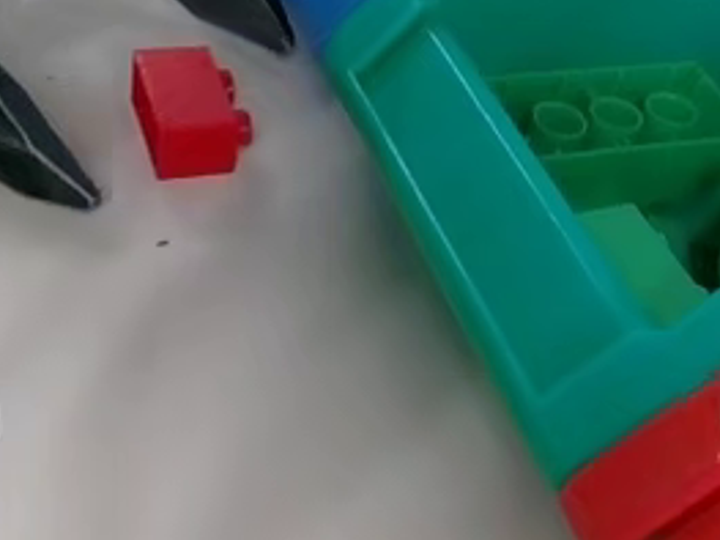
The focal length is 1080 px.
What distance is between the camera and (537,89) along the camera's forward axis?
260 mm

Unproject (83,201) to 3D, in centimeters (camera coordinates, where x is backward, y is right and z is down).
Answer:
(-24.2, -6.2, -1.5)

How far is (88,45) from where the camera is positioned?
298mm

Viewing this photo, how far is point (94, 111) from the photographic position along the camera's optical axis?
0.917 feet

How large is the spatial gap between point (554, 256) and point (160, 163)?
0.11 metres

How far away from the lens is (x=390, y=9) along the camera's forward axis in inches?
9.28

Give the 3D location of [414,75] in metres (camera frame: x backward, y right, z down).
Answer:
(-0.231, 0.011, -0.041)

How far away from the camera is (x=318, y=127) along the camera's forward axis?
0.944ft

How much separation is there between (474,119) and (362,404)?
0.205 feet

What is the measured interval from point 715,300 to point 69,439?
12.3 centimetres

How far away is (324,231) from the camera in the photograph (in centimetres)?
26.1

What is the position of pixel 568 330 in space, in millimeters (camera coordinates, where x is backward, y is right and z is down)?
(-191, 36, 11)

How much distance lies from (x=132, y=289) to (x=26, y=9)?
11.0cm

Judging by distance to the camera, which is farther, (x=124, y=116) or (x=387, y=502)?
(x=124, y=116)

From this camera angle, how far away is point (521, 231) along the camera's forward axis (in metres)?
0.20

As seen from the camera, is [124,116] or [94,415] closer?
[94,415]

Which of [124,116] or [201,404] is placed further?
[124,116]

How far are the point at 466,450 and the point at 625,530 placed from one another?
2.17 inches

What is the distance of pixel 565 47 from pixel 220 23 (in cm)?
9.6

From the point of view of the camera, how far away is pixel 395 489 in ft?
0.70

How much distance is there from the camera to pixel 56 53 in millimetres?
293
